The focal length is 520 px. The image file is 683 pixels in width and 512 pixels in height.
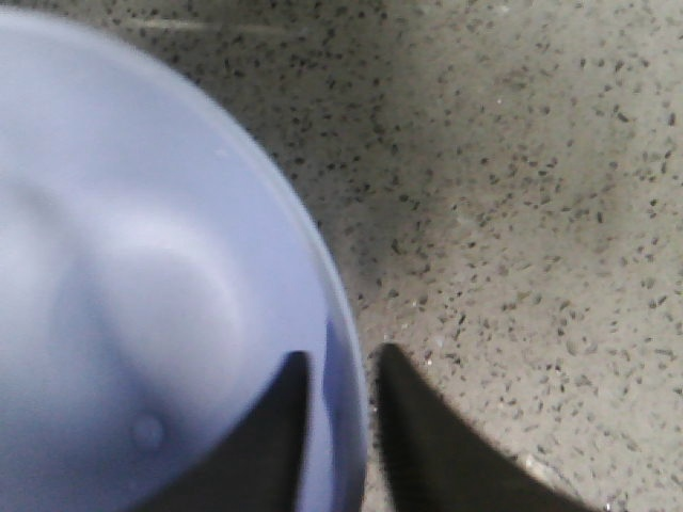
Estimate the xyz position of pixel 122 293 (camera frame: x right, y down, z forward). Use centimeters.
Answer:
(-6.9, 1.5, 16.2)

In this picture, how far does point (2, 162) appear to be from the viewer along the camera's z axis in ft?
0.47

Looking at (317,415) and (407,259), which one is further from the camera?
(407,259)

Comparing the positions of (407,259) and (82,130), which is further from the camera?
(407,259)

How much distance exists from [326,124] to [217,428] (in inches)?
3.83

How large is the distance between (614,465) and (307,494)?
0.342 ft

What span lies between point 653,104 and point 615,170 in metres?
0.02

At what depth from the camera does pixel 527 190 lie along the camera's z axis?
6.01 inches

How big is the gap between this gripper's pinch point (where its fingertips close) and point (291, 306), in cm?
3.1

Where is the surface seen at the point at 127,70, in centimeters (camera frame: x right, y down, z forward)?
(-4.4, -3.5, 10.7)

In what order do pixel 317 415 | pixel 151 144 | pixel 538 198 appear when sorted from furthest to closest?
pixel 538 198 > pixel 151 144 > pixel 317 415

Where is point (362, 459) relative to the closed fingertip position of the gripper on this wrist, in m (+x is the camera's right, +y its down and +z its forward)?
(0.002, 0.004, -0.028)

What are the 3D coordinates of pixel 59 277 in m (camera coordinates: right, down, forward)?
(-0.088, 0.010, 0.162)

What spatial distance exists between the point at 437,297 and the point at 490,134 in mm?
50

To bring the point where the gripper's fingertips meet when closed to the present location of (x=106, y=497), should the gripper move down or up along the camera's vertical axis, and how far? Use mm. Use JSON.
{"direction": "down", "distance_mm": 45}

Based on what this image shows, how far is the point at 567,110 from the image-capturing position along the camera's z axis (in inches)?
5.93

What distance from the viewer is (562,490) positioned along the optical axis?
15.5 cm

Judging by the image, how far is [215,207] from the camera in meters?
0.14

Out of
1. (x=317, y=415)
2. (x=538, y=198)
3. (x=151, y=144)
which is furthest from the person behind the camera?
(x=538, y=198)

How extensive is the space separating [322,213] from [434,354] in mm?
54

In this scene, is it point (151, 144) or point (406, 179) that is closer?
point (151, 144)

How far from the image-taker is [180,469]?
15.9 cm

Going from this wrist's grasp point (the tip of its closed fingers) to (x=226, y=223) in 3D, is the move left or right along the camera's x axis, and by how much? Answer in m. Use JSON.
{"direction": "left", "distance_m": 0.034}

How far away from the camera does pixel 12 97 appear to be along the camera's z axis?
12.0cm

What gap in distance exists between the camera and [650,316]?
0.15m

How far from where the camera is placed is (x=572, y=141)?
0.15 meters

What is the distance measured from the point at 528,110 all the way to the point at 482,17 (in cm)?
3.0
